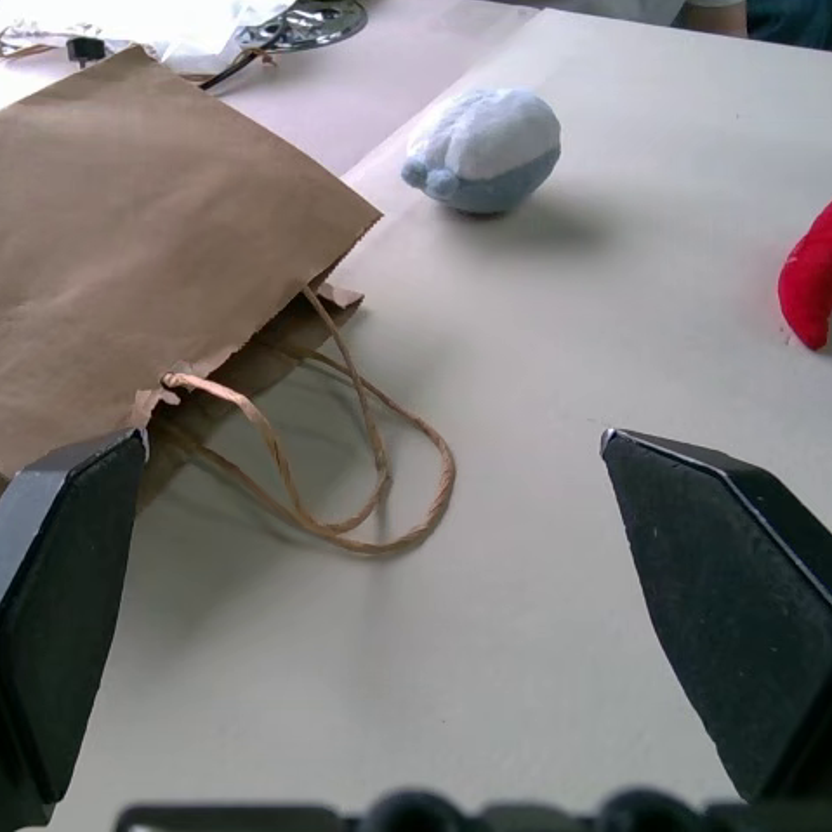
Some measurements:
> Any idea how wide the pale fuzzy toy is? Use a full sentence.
To fit around the pale fuzzy toy, the fingers should spread 2.9 inches.
